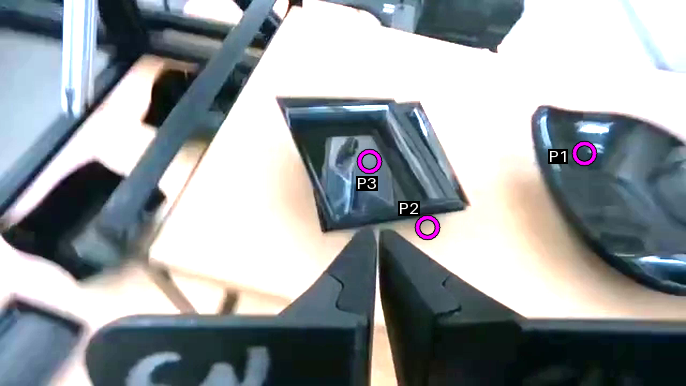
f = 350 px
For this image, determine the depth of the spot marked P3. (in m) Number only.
0.160

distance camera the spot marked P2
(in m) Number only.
0.158

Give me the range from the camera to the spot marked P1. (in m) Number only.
0.158

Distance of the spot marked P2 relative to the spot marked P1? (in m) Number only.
0.080

